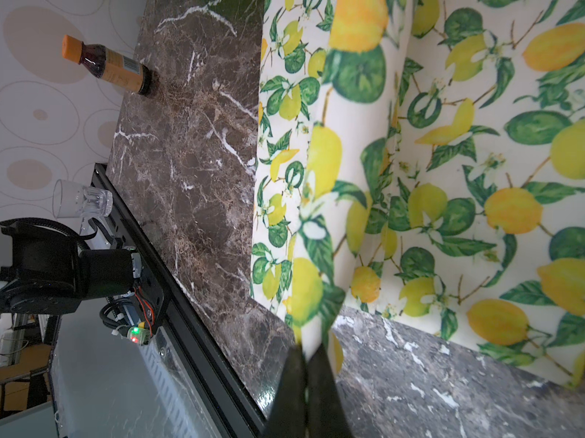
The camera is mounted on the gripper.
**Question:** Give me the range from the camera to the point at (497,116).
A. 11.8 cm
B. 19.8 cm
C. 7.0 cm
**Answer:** A

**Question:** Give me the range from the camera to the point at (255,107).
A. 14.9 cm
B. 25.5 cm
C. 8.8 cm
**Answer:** B

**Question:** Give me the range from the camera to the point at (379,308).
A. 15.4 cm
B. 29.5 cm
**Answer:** A

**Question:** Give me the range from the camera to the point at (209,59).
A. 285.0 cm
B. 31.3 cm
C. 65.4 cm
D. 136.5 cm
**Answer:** B

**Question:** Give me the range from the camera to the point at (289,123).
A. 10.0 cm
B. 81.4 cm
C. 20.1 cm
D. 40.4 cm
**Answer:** C

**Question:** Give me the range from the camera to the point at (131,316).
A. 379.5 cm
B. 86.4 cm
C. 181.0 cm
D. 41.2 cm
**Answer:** D

